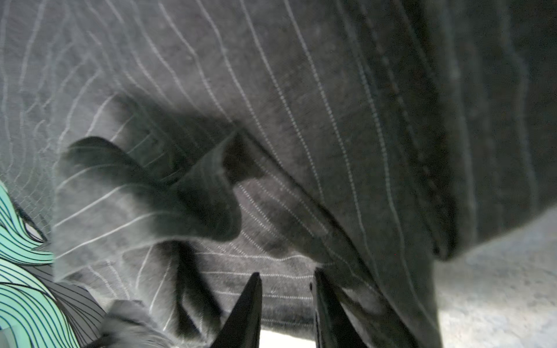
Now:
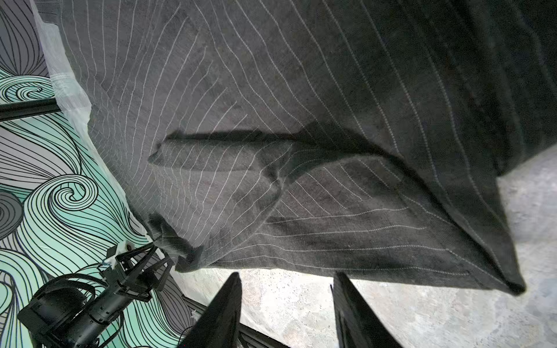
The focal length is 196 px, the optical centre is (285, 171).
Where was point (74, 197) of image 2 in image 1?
out of view
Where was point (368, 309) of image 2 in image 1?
on the gripper
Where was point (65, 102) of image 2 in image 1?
out of view
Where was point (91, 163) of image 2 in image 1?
out of view
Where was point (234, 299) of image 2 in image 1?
on the gripper
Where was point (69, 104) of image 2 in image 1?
out of view
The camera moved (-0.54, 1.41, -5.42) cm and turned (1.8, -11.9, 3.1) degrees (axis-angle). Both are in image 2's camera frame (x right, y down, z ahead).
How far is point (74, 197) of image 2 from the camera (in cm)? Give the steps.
In image 1: out of view, so can't triangulate
Depth by eye ≈ 61.2 cm
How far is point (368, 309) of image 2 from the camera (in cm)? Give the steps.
In image 1: it moves with the camera, so can't triangulate
Depth by eye ≈ 6.9 cm
